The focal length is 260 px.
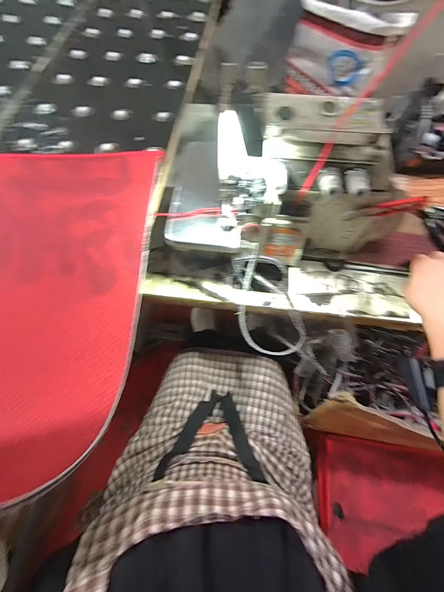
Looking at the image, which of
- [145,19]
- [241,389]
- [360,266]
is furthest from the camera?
[145,19]

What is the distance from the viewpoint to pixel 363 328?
2.744ft

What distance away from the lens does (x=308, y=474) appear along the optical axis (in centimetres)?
50.8

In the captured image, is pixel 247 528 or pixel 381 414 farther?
pixel 381 414

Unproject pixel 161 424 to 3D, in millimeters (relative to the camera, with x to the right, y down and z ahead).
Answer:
(-124, 262, 526)

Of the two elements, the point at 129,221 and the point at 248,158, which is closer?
the point at 248,158

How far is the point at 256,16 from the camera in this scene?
135.1 cm

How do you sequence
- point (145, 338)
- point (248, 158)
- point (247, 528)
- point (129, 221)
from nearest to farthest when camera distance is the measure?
point (247, 528), point (248, 158), point (129, 221), point (145, 338)

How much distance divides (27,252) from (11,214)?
0.075 m

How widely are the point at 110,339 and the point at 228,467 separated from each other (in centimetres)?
29.6

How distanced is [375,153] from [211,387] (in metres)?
0.530

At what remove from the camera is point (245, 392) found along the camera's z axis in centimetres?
58.1

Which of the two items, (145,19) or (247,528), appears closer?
(247,528)

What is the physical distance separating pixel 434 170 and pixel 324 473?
784 mm

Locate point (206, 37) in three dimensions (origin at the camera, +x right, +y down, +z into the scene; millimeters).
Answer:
(-38, -637, 635)

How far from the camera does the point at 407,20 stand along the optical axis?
83.8 cm

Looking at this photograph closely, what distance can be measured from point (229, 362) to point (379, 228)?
41.7 cm

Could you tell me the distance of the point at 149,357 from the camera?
1.213 meters

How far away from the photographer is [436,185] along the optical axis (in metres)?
0.544

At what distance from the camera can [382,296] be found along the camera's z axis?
18.23 inches

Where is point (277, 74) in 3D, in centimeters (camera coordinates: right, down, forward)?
(34.3, -137.6, 160.2)

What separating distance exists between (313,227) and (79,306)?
1.233ft

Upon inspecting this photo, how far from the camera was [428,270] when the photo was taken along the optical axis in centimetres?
38.9
